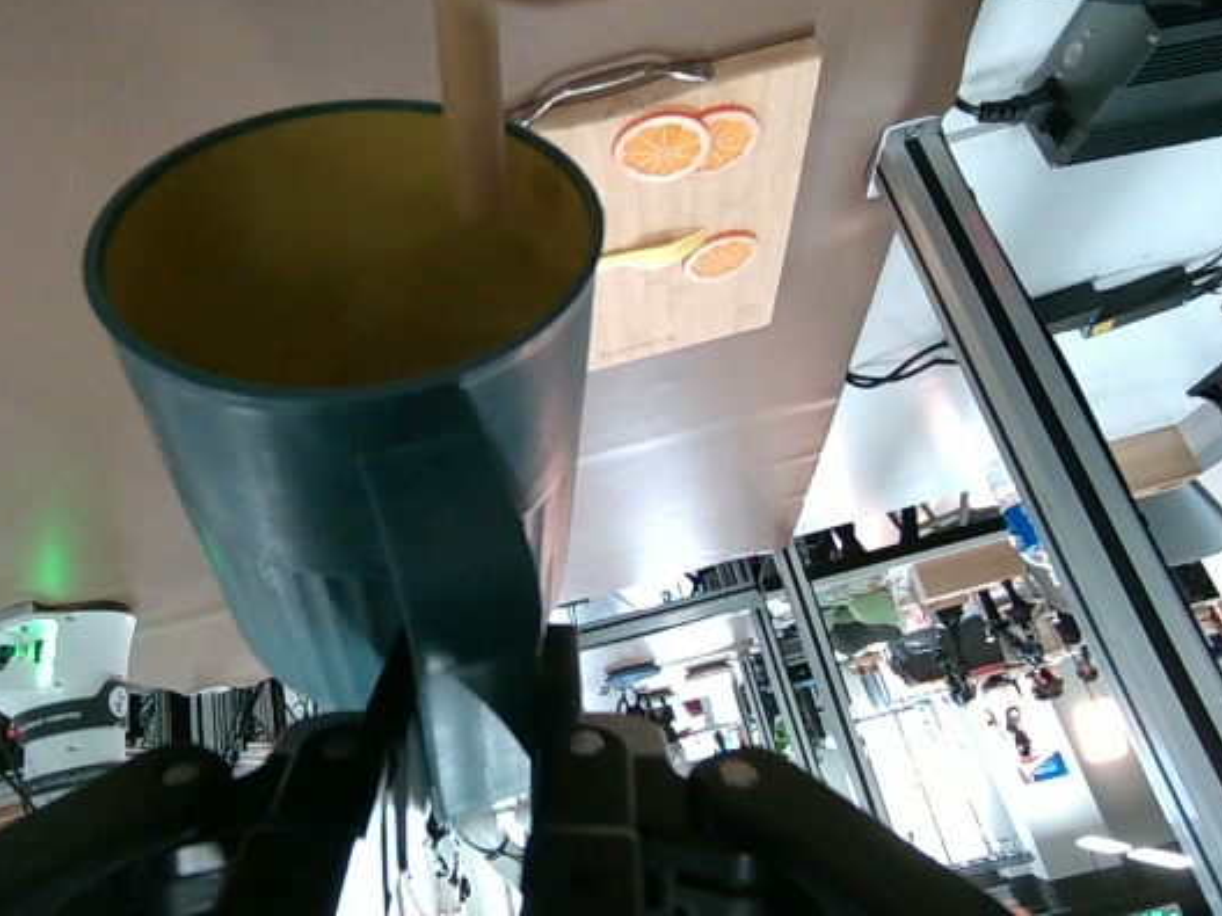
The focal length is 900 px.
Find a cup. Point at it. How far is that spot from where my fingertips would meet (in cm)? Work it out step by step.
Where the fingertips would meet: at (484, 709), depth ≈ 16.4 cm
Cup: at (355, 360), depth ≈ 17.9 cm
Ahead = object depth − fingertip depth = 17.9 − 16.4 = 1.5 cm
Right of the fingertips ≈ -2.6 cm
Down from the fingertips ≈ -6.4 cm
Distance = √(ahead² + right² + down²) = √(1.5² + (-2.6)² + (-6.4)²) = 7.1 cm
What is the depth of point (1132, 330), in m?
1.083
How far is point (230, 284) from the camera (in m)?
0.161
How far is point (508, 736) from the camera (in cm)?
13.6
